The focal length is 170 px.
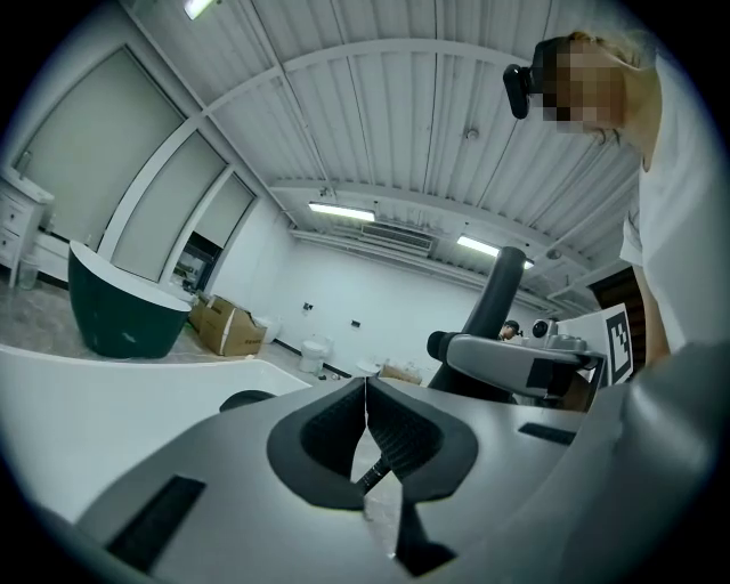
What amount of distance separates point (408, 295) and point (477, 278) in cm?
131.5

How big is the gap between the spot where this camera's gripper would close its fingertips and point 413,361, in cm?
325.7

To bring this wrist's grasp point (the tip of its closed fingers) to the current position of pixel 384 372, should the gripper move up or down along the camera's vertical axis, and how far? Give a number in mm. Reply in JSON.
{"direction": "down", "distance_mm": 1082}

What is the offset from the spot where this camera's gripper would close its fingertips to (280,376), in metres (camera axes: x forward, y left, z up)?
(0.816, 0.522, -0.472)

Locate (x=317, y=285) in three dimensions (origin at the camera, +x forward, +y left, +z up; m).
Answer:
(3.681, 1.020, 0.114)

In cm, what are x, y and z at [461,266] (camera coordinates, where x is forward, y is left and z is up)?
(335.6, -205.2, 52.3)

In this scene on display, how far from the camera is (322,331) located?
3411mm

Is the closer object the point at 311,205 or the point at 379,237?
the point at 311,205

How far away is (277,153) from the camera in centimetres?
205.3

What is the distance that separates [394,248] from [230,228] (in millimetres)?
3045

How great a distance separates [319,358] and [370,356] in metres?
0.89

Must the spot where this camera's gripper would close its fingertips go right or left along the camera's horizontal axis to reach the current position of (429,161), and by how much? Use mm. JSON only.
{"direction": "right", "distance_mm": 703}

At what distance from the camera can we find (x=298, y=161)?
7.051ft

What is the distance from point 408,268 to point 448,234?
1088 millimetres

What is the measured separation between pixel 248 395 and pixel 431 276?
3.52 m

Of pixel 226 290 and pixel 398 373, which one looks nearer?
pixel 398 373

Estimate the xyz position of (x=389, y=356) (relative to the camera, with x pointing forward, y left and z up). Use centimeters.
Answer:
(308.1, -46.7, -122.4)

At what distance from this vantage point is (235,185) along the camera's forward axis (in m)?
2.34

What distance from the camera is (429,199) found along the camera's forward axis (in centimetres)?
198.6

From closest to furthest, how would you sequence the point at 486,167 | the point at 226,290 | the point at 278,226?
1. the point at 486,167
2. the point at 226,290
3. the point at 278,226

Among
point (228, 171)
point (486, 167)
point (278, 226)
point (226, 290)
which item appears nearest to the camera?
point (486, 167)

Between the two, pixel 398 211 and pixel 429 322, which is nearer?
pixel 398 211

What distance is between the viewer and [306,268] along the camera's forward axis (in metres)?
3.84

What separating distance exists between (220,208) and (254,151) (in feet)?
3.63

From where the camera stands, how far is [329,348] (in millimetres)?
2988

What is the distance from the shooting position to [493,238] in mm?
2220

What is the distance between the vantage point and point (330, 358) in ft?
10.62
